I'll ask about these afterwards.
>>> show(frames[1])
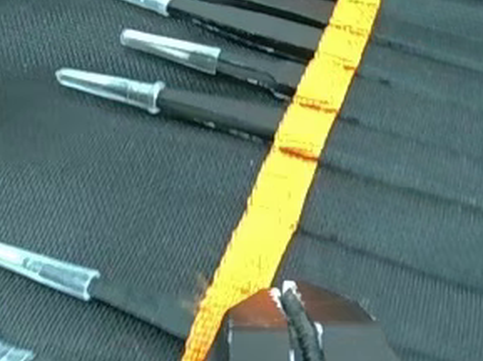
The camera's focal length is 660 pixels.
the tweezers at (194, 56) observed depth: 14.6 centimetres.
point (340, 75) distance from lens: 14.6 centimetres.
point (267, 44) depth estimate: 15.2 centimetres.
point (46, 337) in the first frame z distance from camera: 10.4 centimetres.
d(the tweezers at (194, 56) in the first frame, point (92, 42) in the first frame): 2.4 centimetres.
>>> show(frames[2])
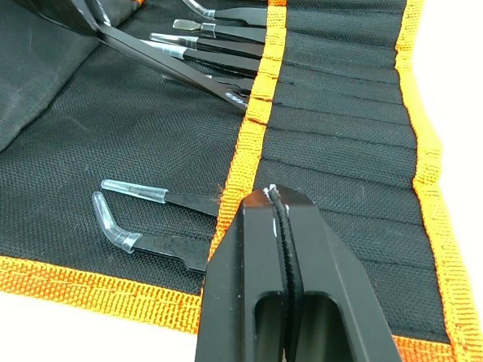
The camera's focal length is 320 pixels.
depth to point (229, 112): 12.5 centimetres.
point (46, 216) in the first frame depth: 11.8 centimetres.
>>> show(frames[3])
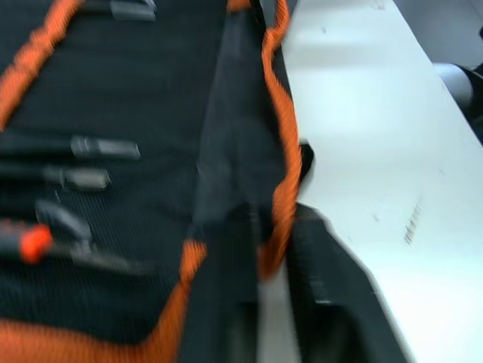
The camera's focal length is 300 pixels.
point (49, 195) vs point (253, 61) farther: Point (253, 61).
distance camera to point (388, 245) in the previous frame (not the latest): 9.7 centimetres.
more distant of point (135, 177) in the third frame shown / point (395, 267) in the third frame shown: Point (135, 177) in the third frame shown.
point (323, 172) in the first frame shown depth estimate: 12.7 centimetres.
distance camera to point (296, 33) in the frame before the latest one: 15.6 centimetres.
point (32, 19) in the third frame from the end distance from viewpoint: 15.5 centimetres.
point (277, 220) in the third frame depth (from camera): 8.2 centimetres.
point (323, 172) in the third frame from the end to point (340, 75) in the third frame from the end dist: 2.9 centimetres.
